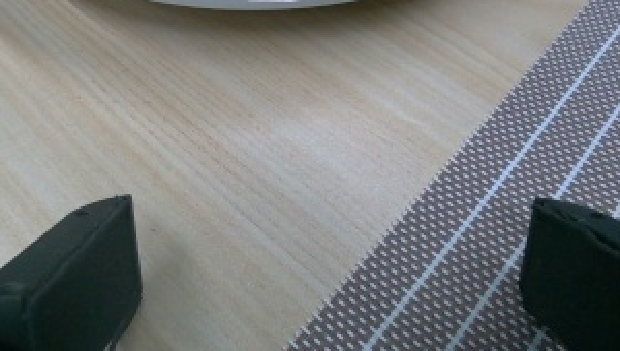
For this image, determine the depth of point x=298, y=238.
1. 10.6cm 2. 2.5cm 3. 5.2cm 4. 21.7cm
1.
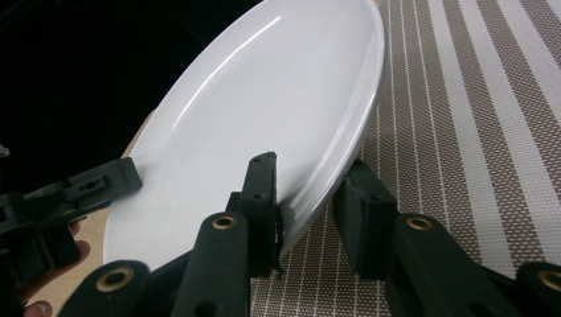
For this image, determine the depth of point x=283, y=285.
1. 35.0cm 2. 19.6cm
2.
